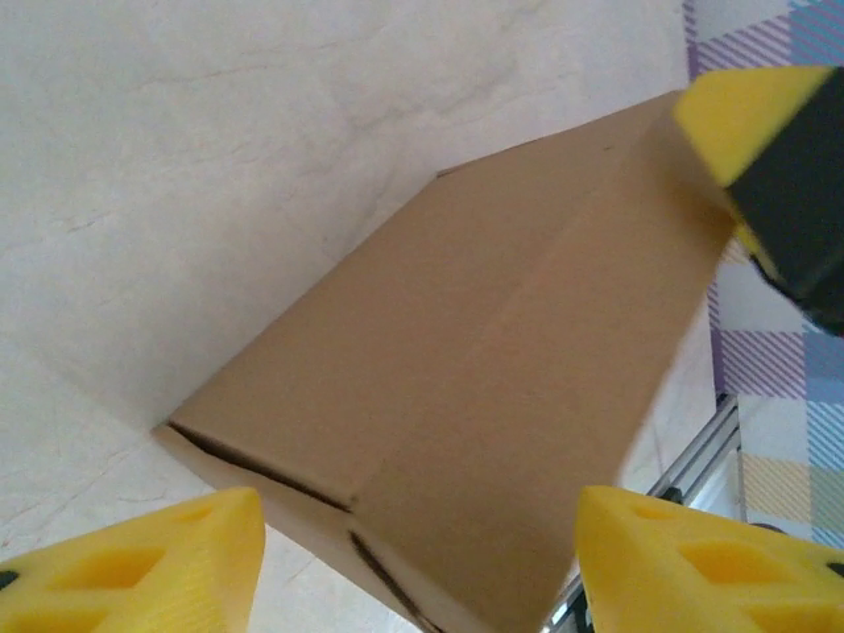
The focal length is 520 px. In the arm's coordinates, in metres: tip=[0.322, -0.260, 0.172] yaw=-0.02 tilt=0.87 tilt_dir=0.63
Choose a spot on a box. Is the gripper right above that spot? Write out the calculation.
Box: pixel (420, 421)
Going straight down, the gripper lands at: (374, 497)
Error right in the picture ≈ 0.012 m
Error up in the picture ≈ 0.013 m
Picture right, in the arm's axes = (cos(yaw), sin(yaw)) = (cos(-0.02), sin(-0.02)) = (1.000, -0.020)
Picture up, in the arm's axes = (-sin(yaw), cos(yaw)) = (0.020, 1.000)
Move = error right * picture right + error up * picture up = 0.012 * (1.000, -0.020) + 0.013 * (0.020, 1.000) = (0.012, 0.013) m
New position = tip + move = (0.322, -0.260) + (0.012, 0.013) = (0.334, -0.247) m
Length of the move = sqrt(0.012^2 + 0.013^2) = 0.018 m
Lined up (within 0.02 m)? 0.018 < 0.02, so yes
